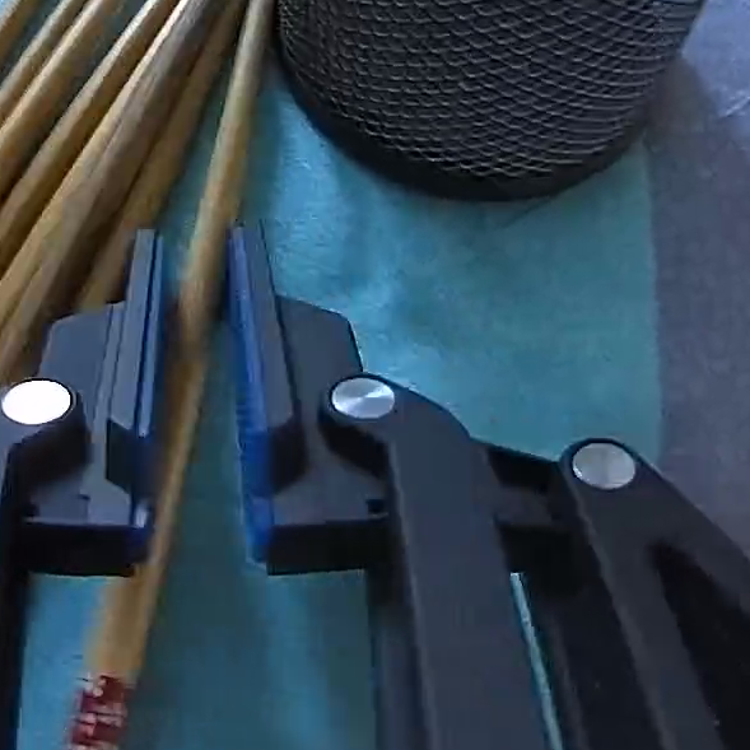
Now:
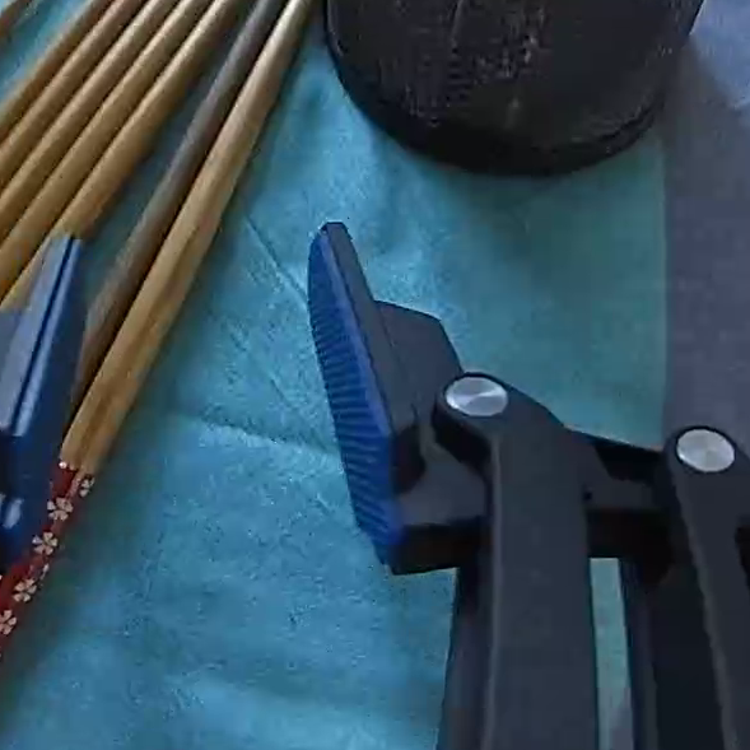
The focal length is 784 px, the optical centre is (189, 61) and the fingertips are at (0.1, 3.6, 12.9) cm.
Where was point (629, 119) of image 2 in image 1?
[613, 132]
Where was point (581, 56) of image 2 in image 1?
[559, 63]
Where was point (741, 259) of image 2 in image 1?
[734, 278]
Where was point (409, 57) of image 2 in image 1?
[369, 67]
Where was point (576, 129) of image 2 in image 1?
[556, 146]
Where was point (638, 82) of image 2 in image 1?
[622, 91]
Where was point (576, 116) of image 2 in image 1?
[555, 131]
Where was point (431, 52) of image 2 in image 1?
[392, 61]
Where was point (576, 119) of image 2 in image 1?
[556, 134]
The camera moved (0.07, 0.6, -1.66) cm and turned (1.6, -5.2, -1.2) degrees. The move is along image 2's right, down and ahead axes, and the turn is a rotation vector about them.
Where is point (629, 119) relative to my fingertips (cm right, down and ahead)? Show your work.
In image 1: (613, 132)
Lens distortion: too large to triangulate
Depth ≈ 12.5 cm
Right of the camera ≈ 7.9 cm
Down from the camera ≈ 1.0 cm
From the fingertips = (right, down, depth) - fingertips = (7.9, 1.0, 12.5) - (0.1, 3.6, 12.9) = (7.8, -2.6, -0.4) cm
If I closed now, would that point be between the fingertips? no
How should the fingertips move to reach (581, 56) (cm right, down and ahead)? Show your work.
In image 1: (559, 63)
Lens distortion: large, but it mostly cancels out here
Corrected for the turn = (559, 63) rotated by (-1.6, 5.2, 1.2) degrees = (650, 94)
Shift in x = 650 - 581 = 69 px
Pixels from centre = 650 - 189 = 461 px
Depth = (focal length · move right - pixels from centre · move ahead) / shift = (784 · 0.07 - 461 · (-1.66)) / 69 = (54.88 - (-765.26)) / 69 = 820.14 / 69 = 11.9 cm
Right of the camera ≈ 6.5 cm
Down from the camera ≈ -0.1 cm
From the fingertips = (right, down, depth) - fingertips = (6.5, -0.1, 11.9) - (0.1, 3.6, 12.9) = (6.4, -3.7, -1.0) cm
If I closed now, would that point be between the fingertips? no
